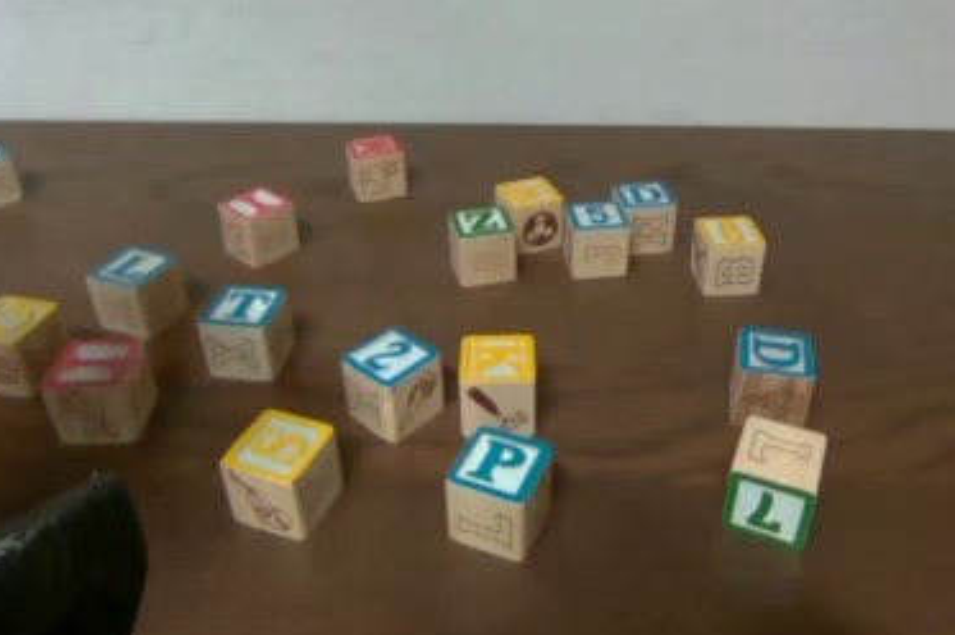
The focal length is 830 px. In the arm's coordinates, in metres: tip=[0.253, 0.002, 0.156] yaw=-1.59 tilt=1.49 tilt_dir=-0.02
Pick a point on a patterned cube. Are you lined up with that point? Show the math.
Patterned cube: pixel (390, 367)
Going straight down, the gripper lands: below the picture
Offset right in the picture ≈ -0.065 m
Offset up in the picture ≈ 0.203 m
Picture right, in the arm's axes = (cos(yaw), sin(yaw)) = (cos(-1.59), sin(-1.59)) = (-0.019, -1.000)
Picture up, in the arm's axes = (-sin(yaw), cos(yaw)) = (1.000, -0.019)
Move = offset right * picture right + offset up * picture up = -0.065 * (-0.019, -1.000) + 0.203 * (1.000, -0.019) = (0.204, 0.061) m
New position = tip + move = (0.253, 0.002) + (0.204, 0.061) = (0.457, 0.063) m
Length of the move = sqrt(0.204^2 + 0.061^2) = 0.213 m
Lined up (within 0.02 m)? 0.213 >= 0.02, so no
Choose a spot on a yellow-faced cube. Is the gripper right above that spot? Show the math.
Yellow-faced cube: pixel (725, 252)
Going straight down, the gripper lands: below the picture
Offset right in the picture ≈ 0.088 m
Offset up in the picture ≈ 0.307 m
Picture right, in the arm's axes = (cos(yaw), sin(yaw)) = (cos(-1.59), sin(-1.59)) = (-0.019, -1.000)
Picture up, in the arm's axes = (-sin(yaw), cos(yaw)) = (1.000, -0.019)
Move = offset right * picture right + offset up * picture up = 0.088 * (-0.019, -1.000) + 0.307 * (1.000, -0.019) = (0.305, -0.094) m
New position = tip + move = (0.253, 0.002) + (0.305, -0.094) = (0.558, -0.092) m
Length of the move = sqrt(0.305^2 + (-0.094)^2) = 0.319 m
Lined up (within 0.02 m)? 0.319 >= 0.02, so no
